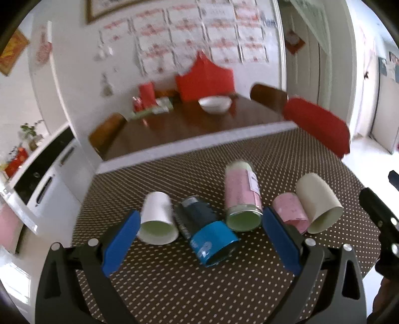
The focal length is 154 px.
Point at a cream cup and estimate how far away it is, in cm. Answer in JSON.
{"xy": [317, 202], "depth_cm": 18.5}
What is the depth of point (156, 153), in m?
0.48
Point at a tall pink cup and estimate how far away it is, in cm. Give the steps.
Pixel: (242, 197)
Edge pixels: (224, 196), (261, 196)
Size in pixels = 261 - 224 = 37 px
True size: about 6.0 cm
Depth = focal length * true size / size in pixels = 154 * 6.0 / 37 = 25.0 cm
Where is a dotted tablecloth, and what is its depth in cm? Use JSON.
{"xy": [174, 286], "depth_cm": 18.1}
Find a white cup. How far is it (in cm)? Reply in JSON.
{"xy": [157, 220], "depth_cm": 21.2}
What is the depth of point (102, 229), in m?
0.27
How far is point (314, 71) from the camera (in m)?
1.19
